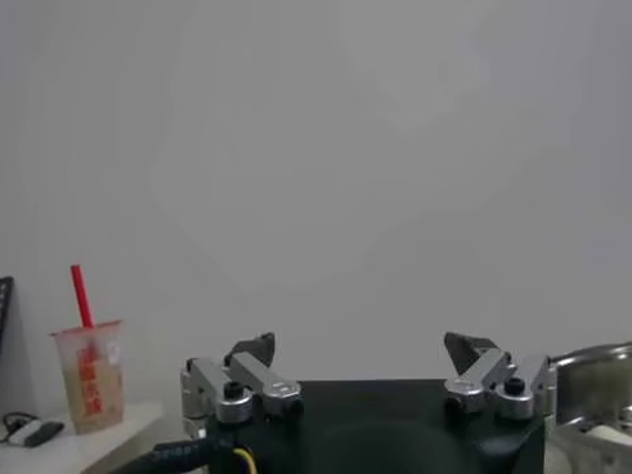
<question>Estimate how far the spot at pixel (622, 183) lies from the spot at pixel (382, 260) in the physical scene. A rough figure will do. Tell me briefly.</question>
<answer>About 382 millimeters apart.</answer>
<question>I'd like the distance from the camera to the spot at pixel (137, 183). A rough figure will do. Tell me briefly.</question>
<answer>720 millimeters from the camera.</answer>
<question>How much is the distance from the spot at pixel (137, 183) to the spot at pixel (585, 302)? A rough figure will do. Tell me briefly.</question>
<answer>738 millimeters</answer>
